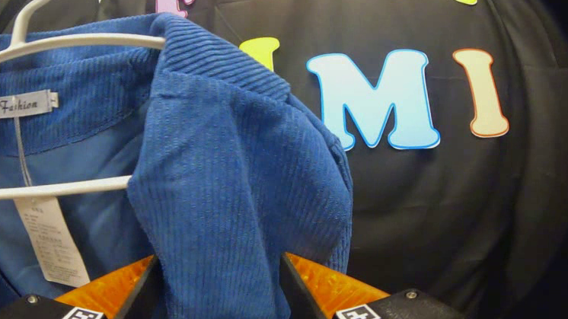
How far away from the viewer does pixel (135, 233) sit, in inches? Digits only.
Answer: 5.2
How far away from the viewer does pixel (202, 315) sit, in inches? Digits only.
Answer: 4.2
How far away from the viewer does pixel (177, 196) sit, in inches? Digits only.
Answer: 3.8
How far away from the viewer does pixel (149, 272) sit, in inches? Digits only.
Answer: 3.9
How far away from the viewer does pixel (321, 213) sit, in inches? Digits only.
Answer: 5.2
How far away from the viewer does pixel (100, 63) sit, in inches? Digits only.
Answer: 3.9
